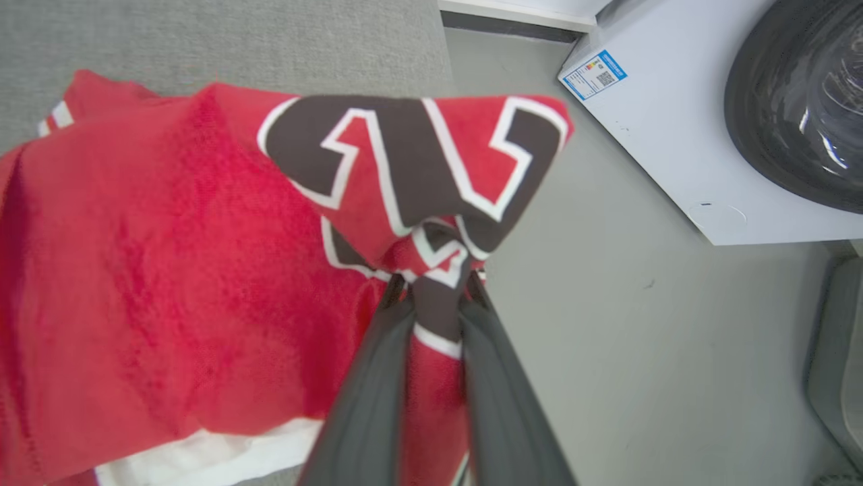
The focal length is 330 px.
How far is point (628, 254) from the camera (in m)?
0.830
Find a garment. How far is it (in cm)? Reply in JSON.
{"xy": [168, 269], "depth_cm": 13.0}
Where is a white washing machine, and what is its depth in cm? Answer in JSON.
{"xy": [674, 136], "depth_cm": 72.8}
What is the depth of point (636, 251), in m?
0.841
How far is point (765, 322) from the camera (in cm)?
84.7
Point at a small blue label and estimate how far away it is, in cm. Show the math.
Location: (594, 75)
Edges: (572, 90), (616, 62)
Apparent span = √((616 - 572)² + (90 - 62)²) = 52 px
True span ≈ 10.7 cm
Depth = focal length × true span / apparent span = 330 × 10.7 / 52 = 67.9 cm
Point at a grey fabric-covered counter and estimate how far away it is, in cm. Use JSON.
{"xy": [236, 33], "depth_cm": 16.8}
